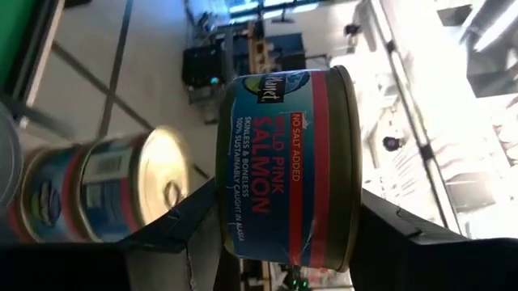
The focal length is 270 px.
Is the width of the pink salmon can above 20 mm? Reply YES or NO. Answer: YES.
What's the distance to the pink salmon can from the camera position? Answer: 80 mm.
What's the biggest dimension of the pink salmon can? Answer: 68 mm.
